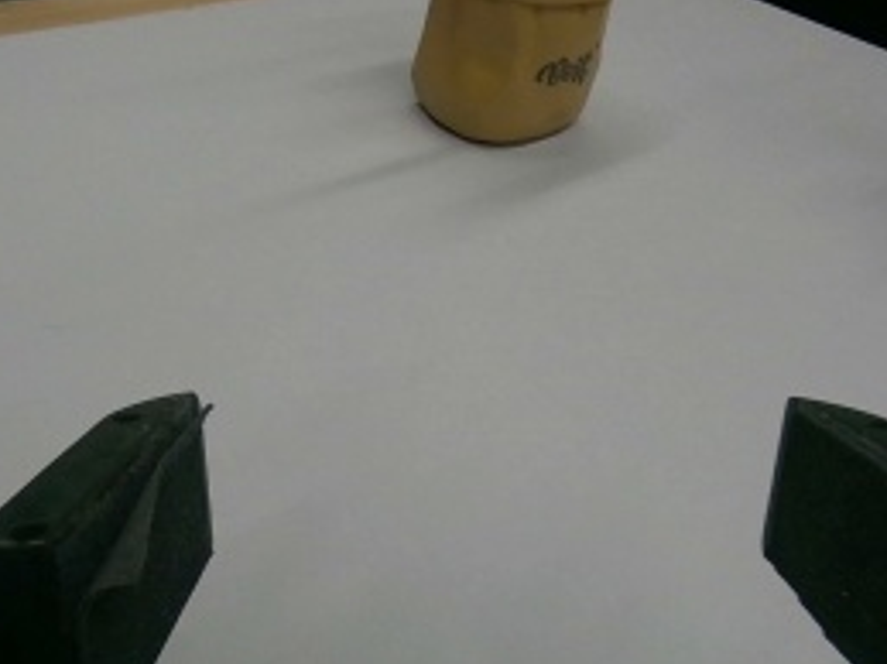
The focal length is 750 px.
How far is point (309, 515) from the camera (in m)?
0.187
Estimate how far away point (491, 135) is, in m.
0.326
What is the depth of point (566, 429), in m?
0.219
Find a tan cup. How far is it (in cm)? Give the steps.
Location: (508, 56)
Opposite edges: (416, 68), (594, 68)
Apparent size = 594 - 416 = 178 px
True size ≈ 7.9 cm
Depth = focal length × true size / apparent size = 750 × 7.9 / 178 = 33.3 cm
